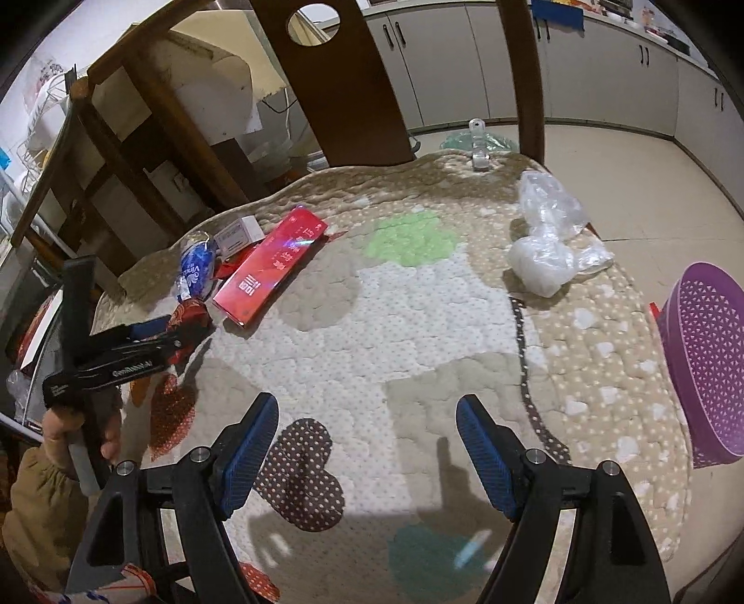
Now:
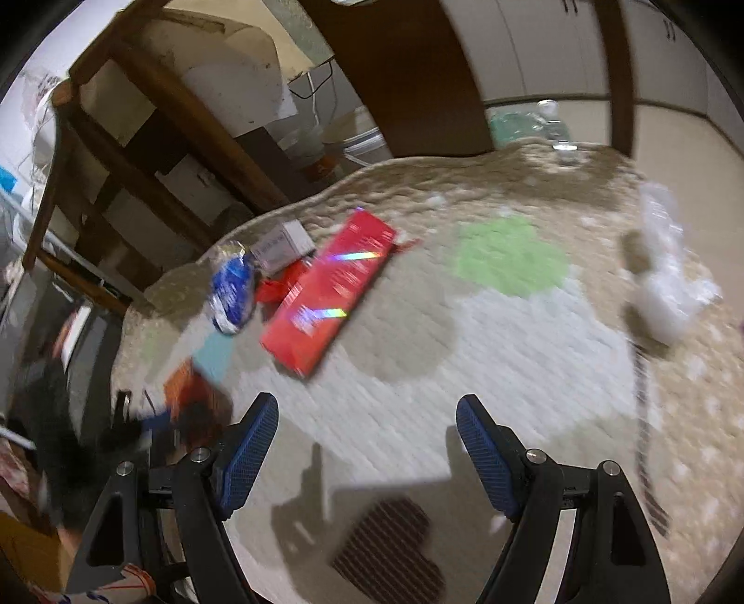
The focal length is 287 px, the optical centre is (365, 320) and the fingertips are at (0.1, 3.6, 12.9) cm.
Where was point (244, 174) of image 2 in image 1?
[217, 179]
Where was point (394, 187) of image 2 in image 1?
[330, 191]
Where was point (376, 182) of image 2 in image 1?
[316, 186]
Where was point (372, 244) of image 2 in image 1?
[306, 233]
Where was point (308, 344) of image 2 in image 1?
[250, 306]
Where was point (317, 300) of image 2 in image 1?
[260, 272]
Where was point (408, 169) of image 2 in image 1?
[341, 176]
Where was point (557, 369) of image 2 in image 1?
[440, 318]
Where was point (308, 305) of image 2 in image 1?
[253, 276]
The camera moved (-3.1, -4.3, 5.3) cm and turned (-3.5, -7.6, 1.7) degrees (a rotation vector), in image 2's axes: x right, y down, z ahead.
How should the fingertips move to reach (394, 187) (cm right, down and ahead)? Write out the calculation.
Same point in image 1: (330, 191)
Lens distortion: too large to triangulate
Depth by eye: about 23.9 cm
Right of the camera: about 2.6 cm
Down from the camera: about -12.0 cm
Offset = (right, down, depth) - fingertips = (2.6, -12.0, 23.9) - (0.1, 3.6, 12.9) = (2.5, -15.6, 11.0) cm
Between the fingers? no
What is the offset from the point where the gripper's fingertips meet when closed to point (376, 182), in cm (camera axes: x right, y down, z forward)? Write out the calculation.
Same point in image 1: (316, 186)
Lens distortion: too large to triangulate
Depth by eye: about 23.7 cm
Right of the camera: about 1.0 cm
Down from the camera: about -12.4 cm
Offset = (right, down, depth) - fingertips = (1.0, -12.4, 23.7) - (0.1, 3.6, 12.9) = (0.9, -16.0, 10.8) cm
Between the fingers? no
